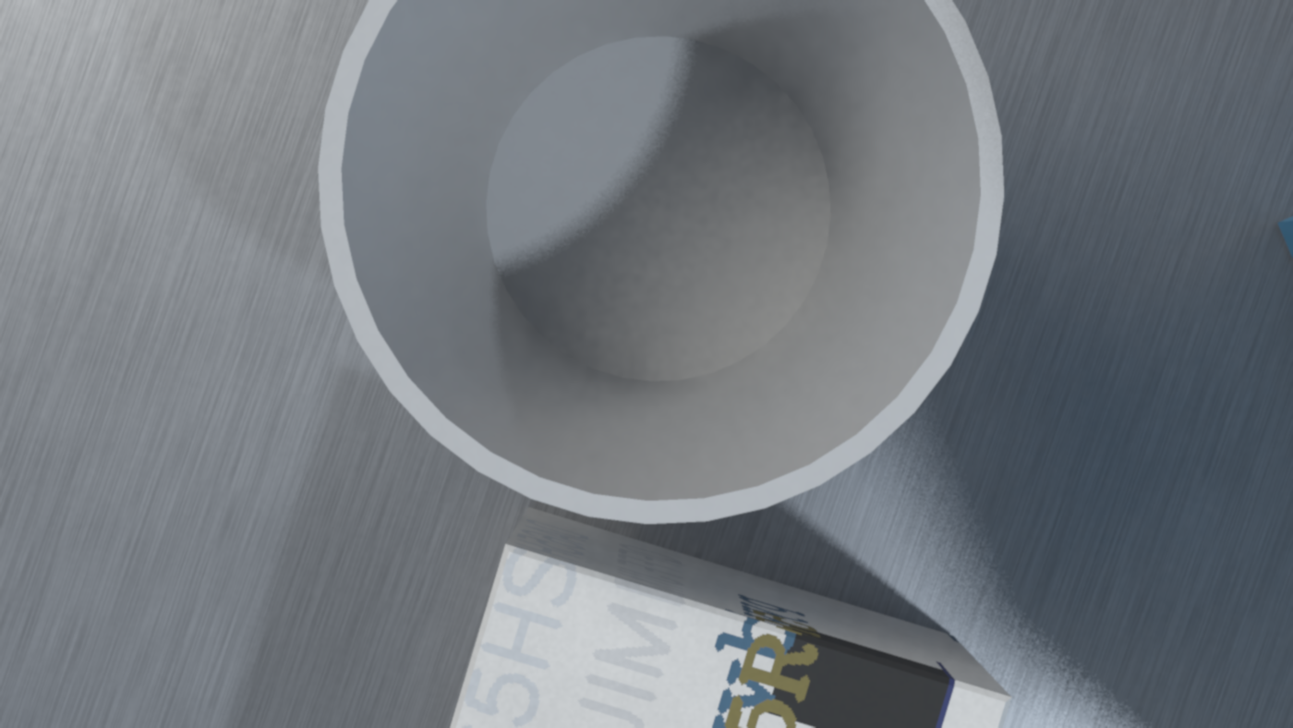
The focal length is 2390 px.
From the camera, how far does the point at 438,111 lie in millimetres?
349

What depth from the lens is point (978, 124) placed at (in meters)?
0.309

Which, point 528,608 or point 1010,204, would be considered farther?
point 1010,204

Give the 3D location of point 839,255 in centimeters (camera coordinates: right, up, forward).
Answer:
(3.1, 1.7, 37.9)

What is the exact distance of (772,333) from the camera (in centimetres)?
39.0

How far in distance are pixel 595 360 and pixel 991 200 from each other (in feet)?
0.324

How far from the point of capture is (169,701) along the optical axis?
395 millimetres

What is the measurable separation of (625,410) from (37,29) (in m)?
0.119

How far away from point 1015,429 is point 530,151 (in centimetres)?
9.2

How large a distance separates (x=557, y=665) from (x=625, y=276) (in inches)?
3.25

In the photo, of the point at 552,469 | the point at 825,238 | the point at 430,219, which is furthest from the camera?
the point at 825,238

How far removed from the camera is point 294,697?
0.395 m

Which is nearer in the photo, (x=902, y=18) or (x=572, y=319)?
(x=902, y=18)

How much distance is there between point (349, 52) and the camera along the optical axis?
309 mm

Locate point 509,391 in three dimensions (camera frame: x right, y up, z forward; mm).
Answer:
(-20, -4, 344)

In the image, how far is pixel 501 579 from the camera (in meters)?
0.329

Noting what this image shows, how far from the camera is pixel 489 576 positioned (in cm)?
39.4

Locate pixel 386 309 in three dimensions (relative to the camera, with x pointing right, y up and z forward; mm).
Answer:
(-35, 7, 317)

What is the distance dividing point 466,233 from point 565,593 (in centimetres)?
7.1

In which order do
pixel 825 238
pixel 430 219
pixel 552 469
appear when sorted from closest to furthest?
1. pixel 552 469
2. pixel 430 219
3. pixel 825 238

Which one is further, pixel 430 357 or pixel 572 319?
pixel 572 319

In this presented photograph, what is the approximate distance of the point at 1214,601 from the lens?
394mm

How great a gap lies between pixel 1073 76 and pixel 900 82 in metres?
0.068
